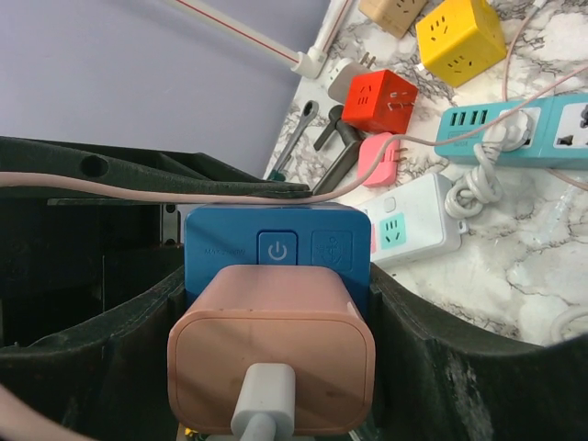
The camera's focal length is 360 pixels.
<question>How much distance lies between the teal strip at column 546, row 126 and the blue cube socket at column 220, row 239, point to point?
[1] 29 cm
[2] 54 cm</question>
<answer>[1]</answer>
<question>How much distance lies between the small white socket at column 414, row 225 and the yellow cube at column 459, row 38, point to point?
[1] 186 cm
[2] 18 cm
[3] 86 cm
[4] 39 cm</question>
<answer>[2]</answer>
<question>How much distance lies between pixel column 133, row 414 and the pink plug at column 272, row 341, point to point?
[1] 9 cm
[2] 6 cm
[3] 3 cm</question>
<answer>[3]</answer>
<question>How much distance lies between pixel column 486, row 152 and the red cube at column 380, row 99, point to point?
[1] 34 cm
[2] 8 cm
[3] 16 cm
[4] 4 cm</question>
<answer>[3]</answer>
